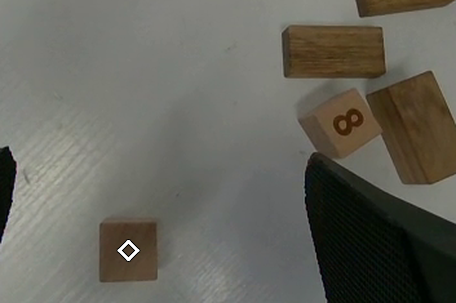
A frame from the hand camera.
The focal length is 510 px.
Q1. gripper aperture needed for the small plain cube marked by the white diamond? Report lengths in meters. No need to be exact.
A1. Roughly 0.03 metres

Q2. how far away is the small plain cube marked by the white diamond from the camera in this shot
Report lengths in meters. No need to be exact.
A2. Roughly 0.26 metres

